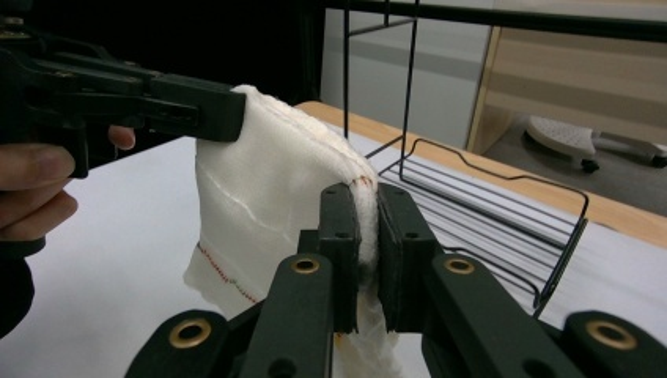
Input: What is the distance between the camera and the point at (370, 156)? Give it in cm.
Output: Maybe 48.9 centimetres.
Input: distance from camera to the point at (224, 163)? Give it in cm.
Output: About 15.4 centimetres from the camera.
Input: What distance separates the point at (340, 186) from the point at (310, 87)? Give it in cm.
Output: Around 163.8 centimetres, point to point.
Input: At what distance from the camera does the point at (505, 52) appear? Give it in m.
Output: Estimated at 1.254 metres.
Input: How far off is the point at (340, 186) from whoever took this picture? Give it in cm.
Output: The camera is 10.3 centimetres from the point at (340, 186).
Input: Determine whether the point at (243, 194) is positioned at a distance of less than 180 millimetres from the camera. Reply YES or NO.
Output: YES
